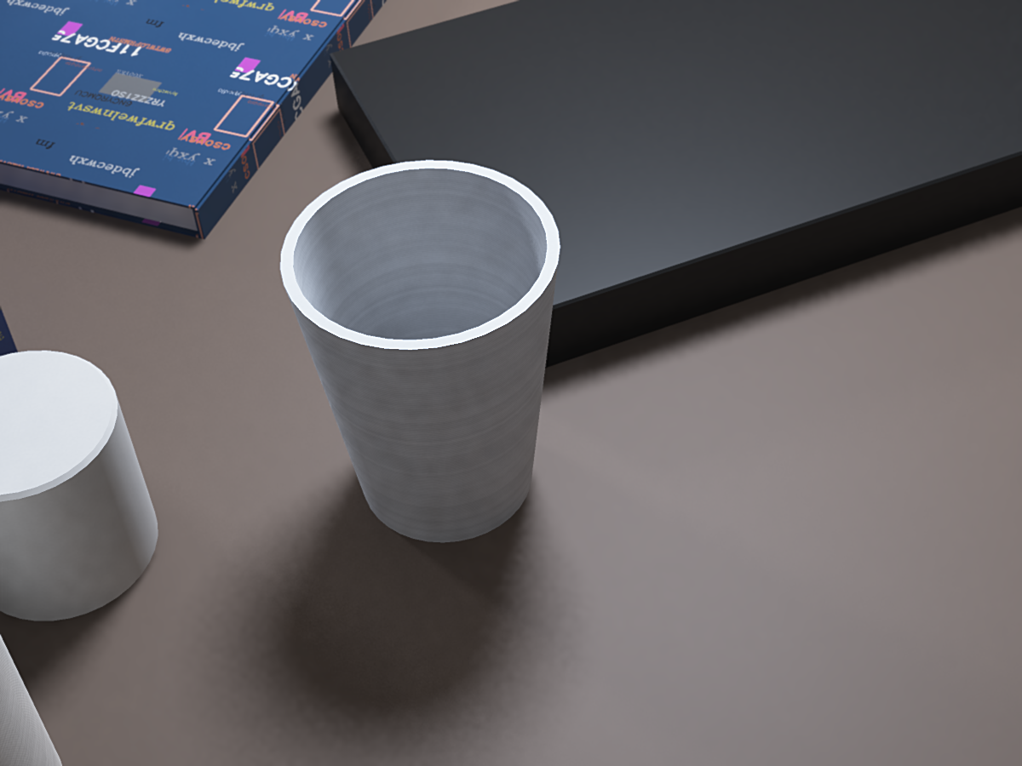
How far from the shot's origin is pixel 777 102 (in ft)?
1.714

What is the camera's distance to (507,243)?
420 millimetres

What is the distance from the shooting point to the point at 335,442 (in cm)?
46.6

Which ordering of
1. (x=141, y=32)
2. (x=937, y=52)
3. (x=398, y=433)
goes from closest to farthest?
(x=398, y=433) < (x=937, y=52) < (x=141, y=32)

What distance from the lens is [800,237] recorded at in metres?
0.486

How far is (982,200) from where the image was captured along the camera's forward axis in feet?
1.666

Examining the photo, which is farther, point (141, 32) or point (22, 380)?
point (141, 32)

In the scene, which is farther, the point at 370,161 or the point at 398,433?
the point at 370,161

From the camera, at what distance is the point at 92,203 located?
21.26 inches

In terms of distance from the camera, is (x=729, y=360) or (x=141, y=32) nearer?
(x=729, y=360)

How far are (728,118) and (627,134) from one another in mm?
33

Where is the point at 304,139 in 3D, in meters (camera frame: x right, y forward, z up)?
(-0.070, 0.561, 0.083)

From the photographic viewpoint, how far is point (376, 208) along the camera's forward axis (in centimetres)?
41.9

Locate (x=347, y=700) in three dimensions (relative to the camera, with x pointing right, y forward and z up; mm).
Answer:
(-40, 407, -78)

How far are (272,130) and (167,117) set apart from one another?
0.115ft

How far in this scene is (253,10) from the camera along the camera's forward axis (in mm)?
591

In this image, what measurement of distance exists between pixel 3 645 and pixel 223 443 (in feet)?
0.389

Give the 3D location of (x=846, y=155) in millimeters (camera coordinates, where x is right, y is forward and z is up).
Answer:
(102, 503, 69)

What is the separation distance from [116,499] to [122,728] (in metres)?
0.056

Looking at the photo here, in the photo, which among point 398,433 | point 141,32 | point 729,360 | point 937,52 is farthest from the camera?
point 141,32

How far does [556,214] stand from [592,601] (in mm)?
126

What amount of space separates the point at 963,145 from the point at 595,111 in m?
0.114

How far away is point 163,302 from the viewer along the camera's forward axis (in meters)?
0.509
